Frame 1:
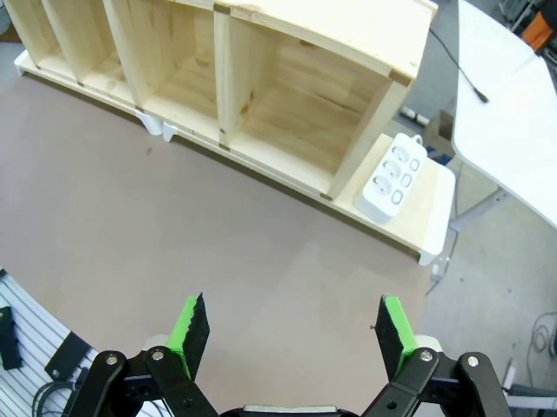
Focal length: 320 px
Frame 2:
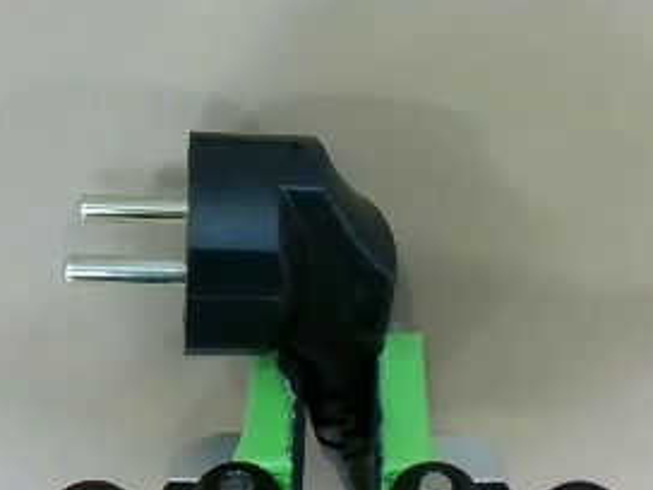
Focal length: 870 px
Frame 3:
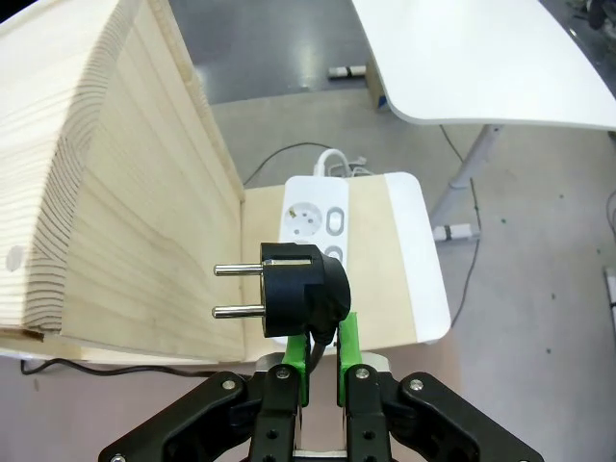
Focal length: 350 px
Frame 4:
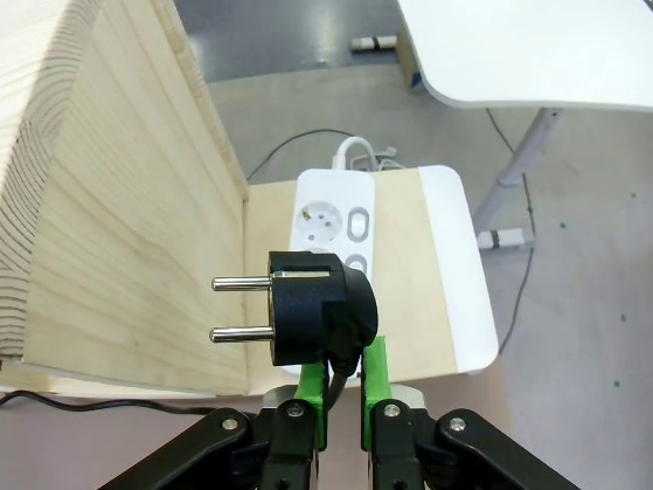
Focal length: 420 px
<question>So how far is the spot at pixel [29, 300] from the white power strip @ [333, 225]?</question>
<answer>Around 27.6 centimetres.</answer>
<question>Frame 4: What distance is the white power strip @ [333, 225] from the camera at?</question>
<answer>It's roughly 35.3 centimetres from the lens.</answer>
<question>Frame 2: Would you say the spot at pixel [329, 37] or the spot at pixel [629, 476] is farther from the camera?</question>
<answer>That would be the spot at pixel [629, 476].</answer>
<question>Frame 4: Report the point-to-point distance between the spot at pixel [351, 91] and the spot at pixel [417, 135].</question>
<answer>About 32.8 centimetres.</answer>
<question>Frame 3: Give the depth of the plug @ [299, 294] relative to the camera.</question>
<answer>11.8 centimetres, roughly.</answer>
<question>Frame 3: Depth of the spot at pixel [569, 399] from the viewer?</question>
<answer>It's 108.7 centimetres away.</answer>
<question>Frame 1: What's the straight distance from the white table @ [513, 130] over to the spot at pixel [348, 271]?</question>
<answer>Looks like 78.2 centimetres.</answer>
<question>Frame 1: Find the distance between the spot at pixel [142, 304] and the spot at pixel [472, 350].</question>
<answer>approx 167.7 centimetres</answer>
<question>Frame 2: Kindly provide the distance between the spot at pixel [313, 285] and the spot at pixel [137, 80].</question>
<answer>approx 5.2 centimetres</answer>
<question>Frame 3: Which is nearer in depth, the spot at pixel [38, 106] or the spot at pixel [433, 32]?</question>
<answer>The nearer one is the spot at pixel [38, 106].</answer>
